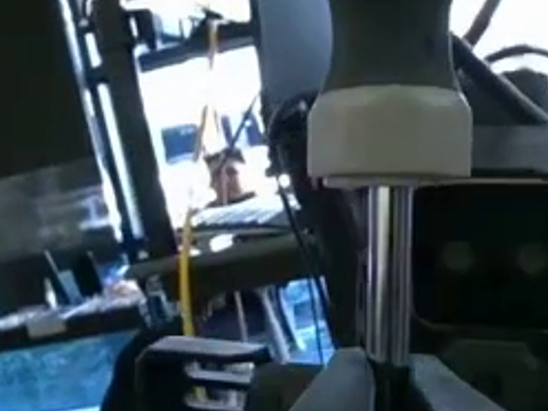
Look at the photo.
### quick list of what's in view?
shiny metal rod, pale collar, gripper fingers, cluttered desk, bright windows

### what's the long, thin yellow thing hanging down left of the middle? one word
cable

### What's the depth of the point seen at (x=385, y=122) in this frame in meters?
0.094 m.

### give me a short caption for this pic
a tilted close-up of a shiny metal shaft under a pale collar, with a bright, cluttered room behind it.

